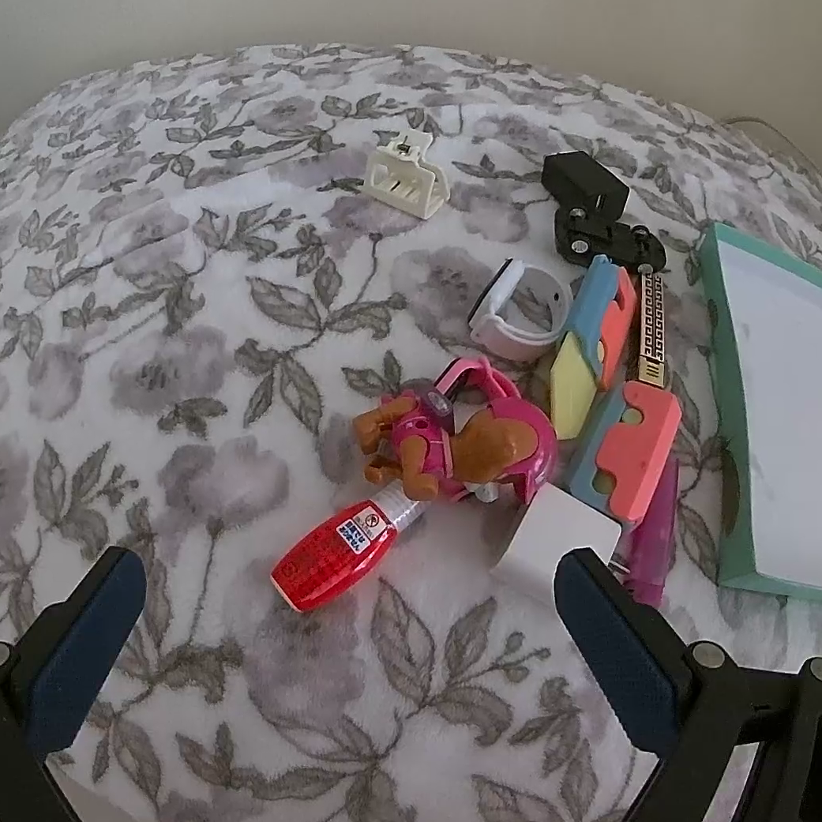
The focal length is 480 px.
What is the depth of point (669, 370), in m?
0.23
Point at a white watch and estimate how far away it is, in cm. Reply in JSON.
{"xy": [504, 339], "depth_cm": 22.6}
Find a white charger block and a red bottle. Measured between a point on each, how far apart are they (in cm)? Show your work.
White charger block: pixel (557, 524), depth: about 17.8 cm
Red bottle: pixel (342, 549), depth: about 19.0 cm
Offset in the image plane: about 8.7 cm
Depth offset = 19.0 - 17.8 = 1.2 cm
Straight-line distance = sqrt(offset in the image plane^2 + depth offset^2) = sqrt(8.7^2 + 1.2^2) = 8.8 cm
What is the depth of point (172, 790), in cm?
15.9
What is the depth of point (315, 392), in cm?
24.6
